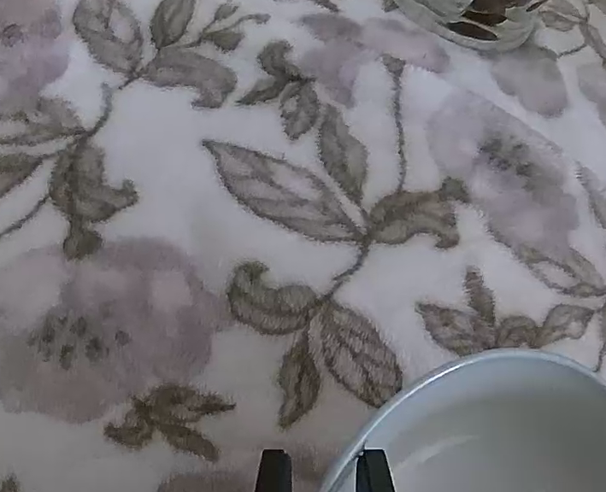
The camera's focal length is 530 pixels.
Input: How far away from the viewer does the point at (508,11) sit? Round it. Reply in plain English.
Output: The point at (508,11) appears at a camera distance of 8 inches.
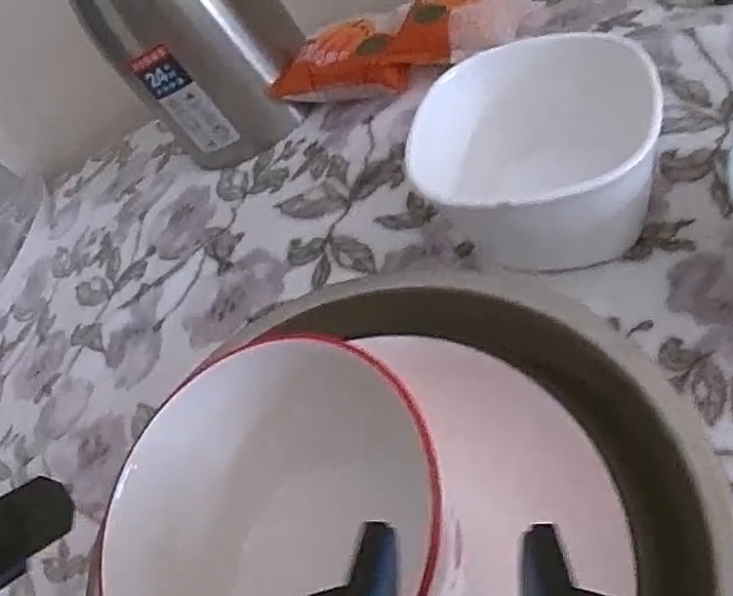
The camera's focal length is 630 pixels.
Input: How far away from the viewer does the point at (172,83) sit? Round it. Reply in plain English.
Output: The point at (172,83) appears at a camera distance of 16 inches.
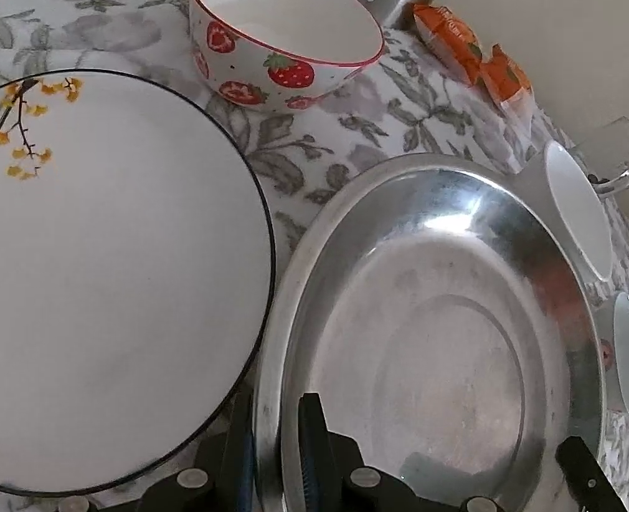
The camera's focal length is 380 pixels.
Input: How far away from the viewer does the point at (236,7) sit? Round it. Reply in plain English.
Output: The point at (236,7) appears at a camera distance of 9 inches.
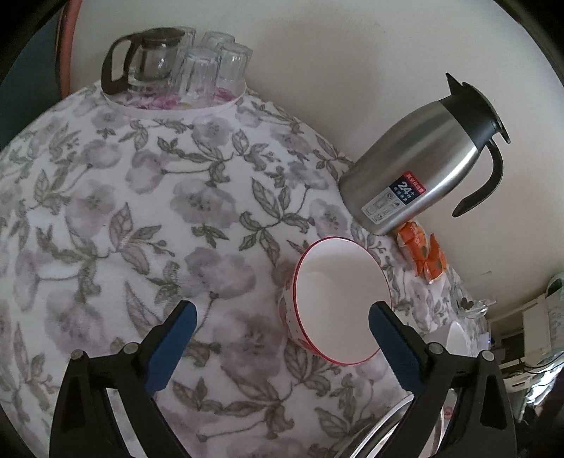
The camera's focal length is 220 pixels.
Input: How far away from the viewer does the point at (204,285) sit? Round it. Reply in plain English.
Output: The point at (204,285) appears at a camera distance of 7 inches.
